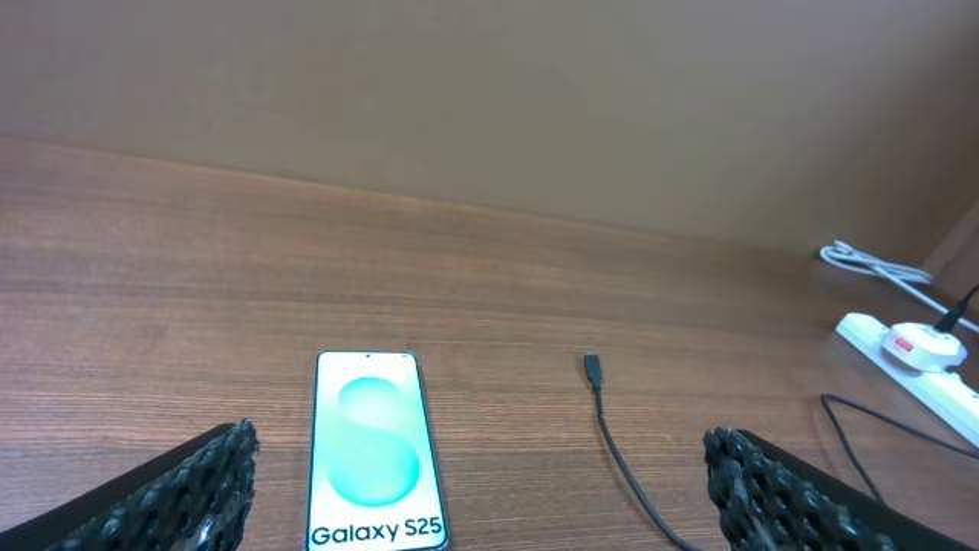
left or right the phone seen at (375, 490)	left
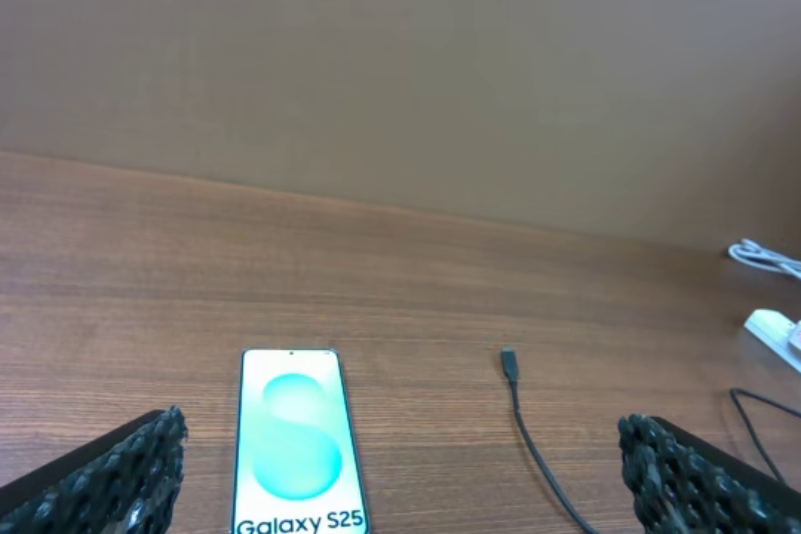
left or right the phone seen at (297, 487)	left
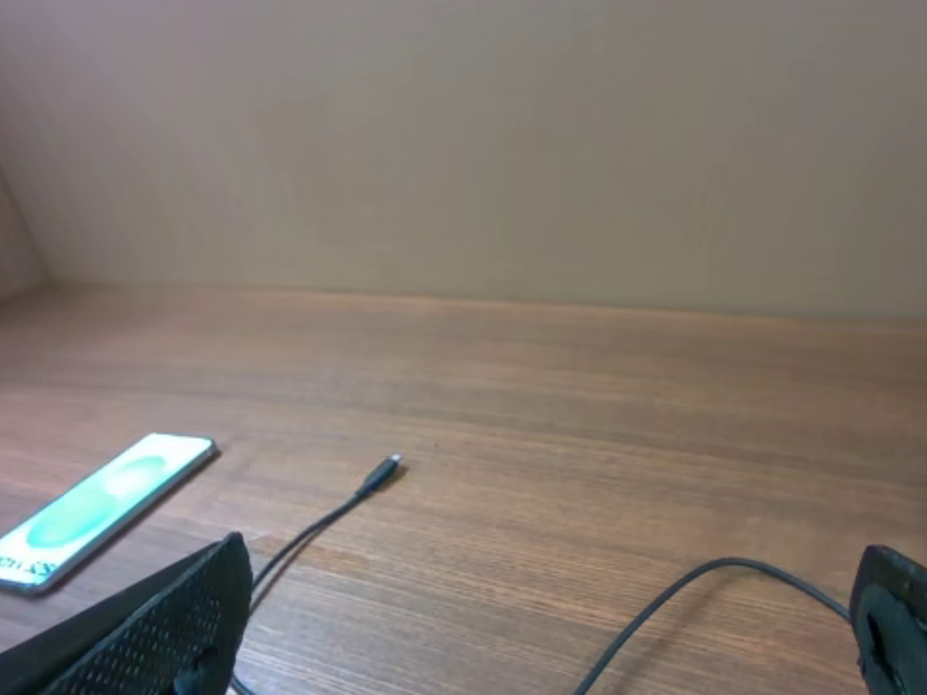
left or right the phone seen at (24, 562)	left
